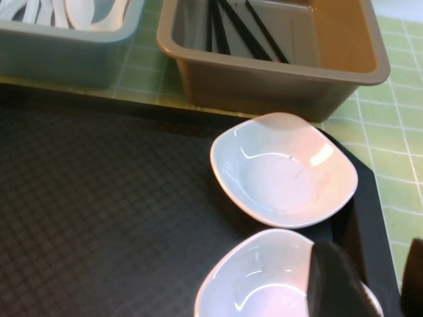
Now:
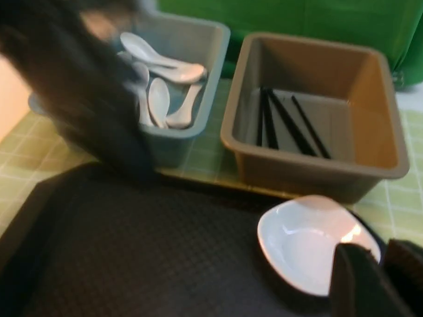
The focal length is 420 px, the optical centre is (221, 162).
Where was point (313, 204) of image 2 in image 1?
[275, 124]
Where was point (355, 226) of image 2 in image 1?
[326, 146]
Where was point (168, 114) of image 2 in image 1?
[93, 22]
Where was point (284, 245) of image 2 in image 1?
[244, 173]
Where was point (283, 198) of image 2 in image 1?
[239, 119]
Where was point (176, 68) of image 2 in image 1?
out of view
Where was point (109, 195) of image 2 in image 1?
[19, 124]
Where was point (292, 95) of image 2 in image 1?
[245, 1]
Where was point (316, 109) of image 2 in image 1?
[274, 15]
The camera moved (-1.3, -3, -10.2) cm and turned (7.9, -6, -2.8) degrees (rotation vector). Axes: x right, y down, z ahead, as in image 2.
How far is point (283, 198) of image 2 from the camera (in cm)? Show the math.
Same point in image 1: (239, 119)
Lens distortion: small
Without the rotation = (239, 119) rotated by (-7.9, 6, 2.8) degrees = (284, 179)
Parallax in y = 179 - 198 = -19 px
Pixels from centre = 179 - 162 = 17 px
Depth = (focal length × move down - pixels from centre × move ahead) / parallax = (420 × (-3) - 17 × (-10.2)) / (-19) = (-1260 - (-173.4)) / (-19) = -1086.6 / (-19) = 57.2 cm
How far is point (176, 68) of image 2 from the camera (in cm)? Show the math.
Same point in image 1: out of view, so can't triangulate
Depth ≈ 77.6 cm
